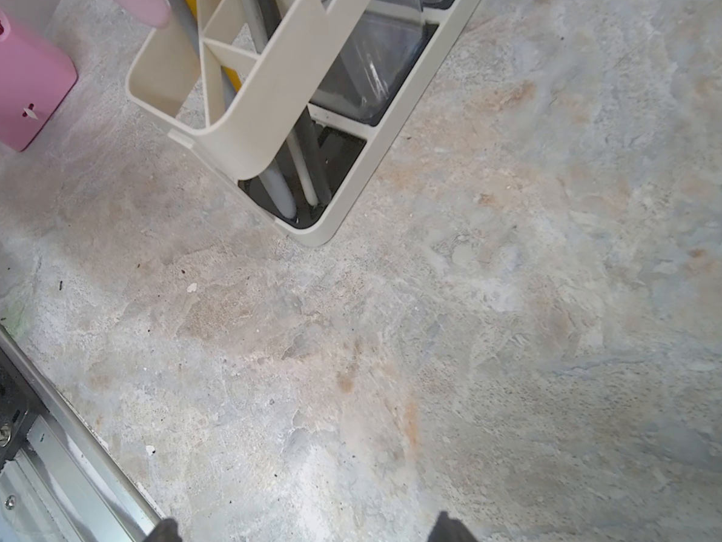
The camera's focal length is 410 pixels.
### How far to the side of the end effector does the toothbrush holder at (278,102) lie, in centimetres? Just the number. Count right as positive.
-1.4

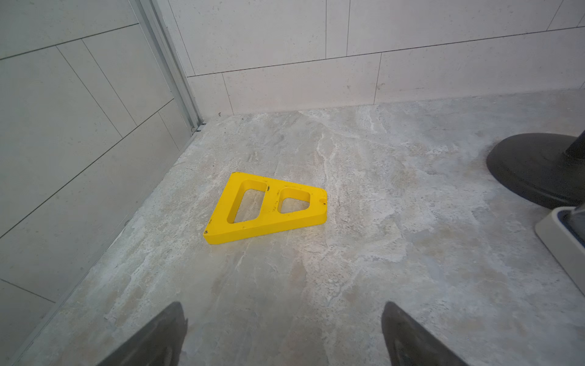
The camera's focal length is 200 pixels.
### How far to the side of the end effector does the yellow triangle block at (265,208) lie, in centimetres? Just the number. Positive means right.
-2.0

